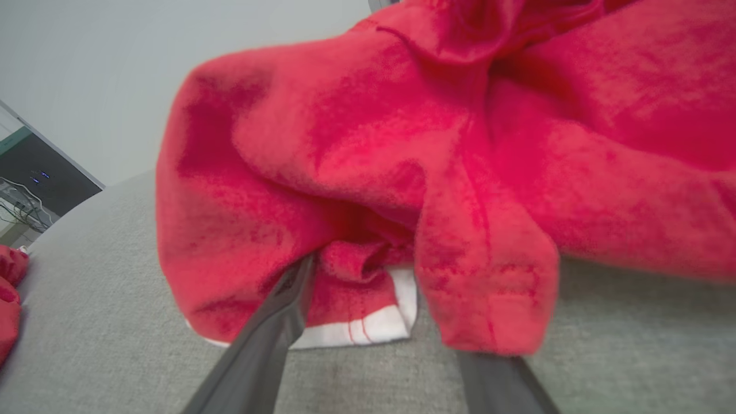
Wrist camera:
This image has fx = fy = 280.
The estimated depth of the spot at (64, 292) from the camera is 20 centimeters.
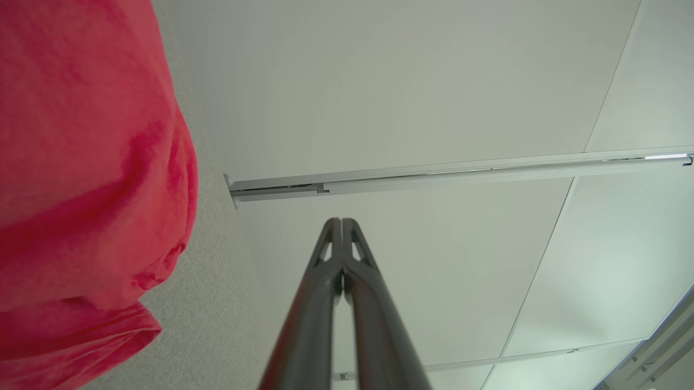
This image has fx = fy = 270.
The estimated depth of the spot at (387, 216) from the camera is 84 centimeters.
